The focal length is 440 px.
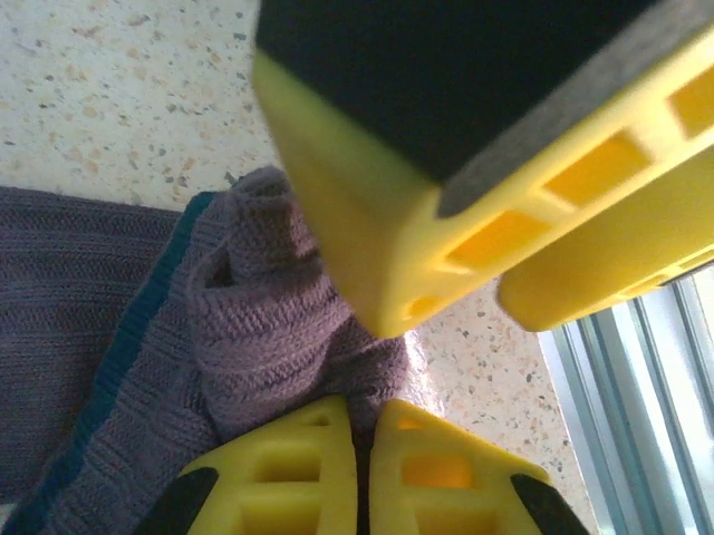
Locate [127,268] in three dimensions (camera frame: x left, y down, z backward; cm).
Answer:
(5.8, 0.0, -11.0)

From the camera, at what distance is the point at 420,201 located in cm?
3.4

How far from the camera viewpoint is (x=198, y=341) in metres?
0.070

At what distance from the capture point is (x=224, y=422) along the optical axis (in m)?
0.073

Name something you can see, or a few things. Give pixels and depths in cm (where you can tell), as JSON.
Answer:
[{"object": "worktop", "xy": [100, 100], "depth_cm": 12.5}, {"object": "purple socks", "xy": [269, 323], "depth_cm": 6.9}, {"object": "dark blue band", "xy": [140, 334]}]

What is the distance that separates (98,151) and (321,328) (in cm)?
9.6

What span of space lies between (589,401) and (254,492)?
0.654 ft

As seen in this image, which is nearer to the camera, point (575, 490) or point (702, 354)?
point (575, 490)

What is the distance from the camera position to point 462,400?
0.162 m

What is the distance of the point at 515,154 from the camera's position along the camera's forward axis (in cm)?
3.1

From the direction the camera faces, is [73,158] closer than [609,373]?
Yes

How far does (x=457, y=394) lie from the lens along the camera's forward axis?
16.1 centimetres

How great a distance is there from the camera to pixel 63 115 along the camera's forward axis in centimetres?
12.1

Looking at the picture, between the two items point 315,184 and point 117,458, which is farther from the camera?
point 117,458

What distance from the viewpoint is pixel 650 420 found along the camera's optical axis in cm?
20.0

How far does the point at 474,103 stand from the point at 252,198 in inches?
1.84

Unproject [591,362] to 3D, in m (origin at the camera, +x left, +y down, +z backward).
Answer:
(-0.113, 0.046, -0.208)

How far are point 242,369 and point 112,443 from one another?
0.132ft
